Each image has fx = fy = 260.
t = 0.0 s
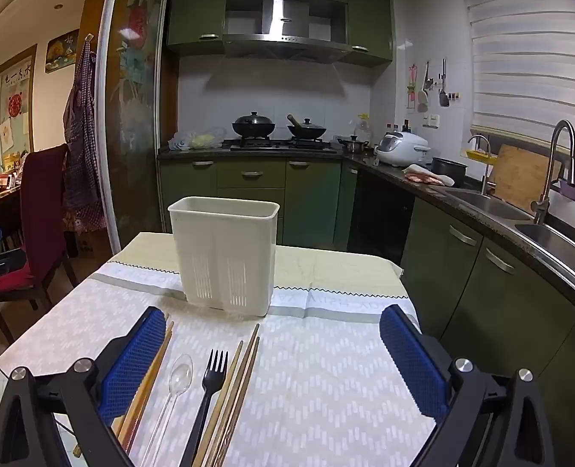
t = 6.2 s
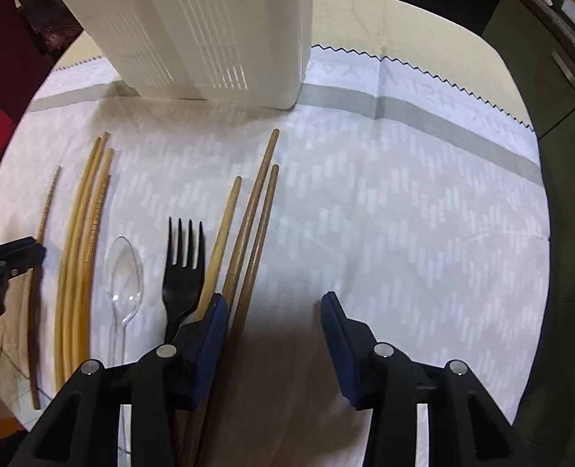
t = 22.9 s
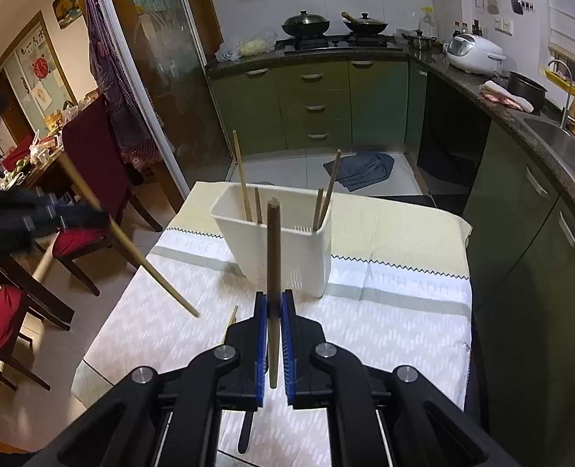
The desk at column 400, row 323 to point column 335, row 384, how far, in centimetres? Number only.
33
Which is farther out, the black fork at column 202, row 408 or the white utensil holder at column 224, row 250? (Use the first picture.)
white utensil holder
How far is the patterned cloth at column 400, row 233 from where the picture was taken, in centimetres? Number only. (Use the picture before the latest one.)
14
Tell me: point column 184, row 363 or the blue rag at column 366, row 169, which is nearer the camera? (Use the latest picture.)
point column 184, row 363
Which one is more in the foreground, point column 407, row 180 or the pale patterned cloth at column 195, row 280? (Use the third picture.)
pale patterned cloth at column 195, row 280
